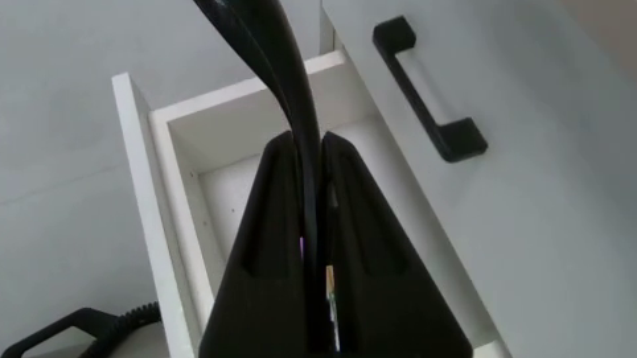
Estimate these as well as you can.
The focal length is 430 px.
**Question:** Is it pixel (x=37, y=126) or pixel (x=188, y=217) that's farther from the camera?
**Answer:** pixel (x=37, y=126)

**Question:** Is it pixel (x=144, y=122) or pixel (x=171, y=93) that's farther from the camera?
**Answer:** pixel (x=171, y=93)

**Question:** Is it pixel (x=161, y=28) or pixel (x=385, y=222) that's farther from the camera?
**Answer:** pixel (x=161, y=28)

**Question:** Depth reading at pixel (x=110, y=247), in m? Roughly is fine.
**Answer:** 0.89

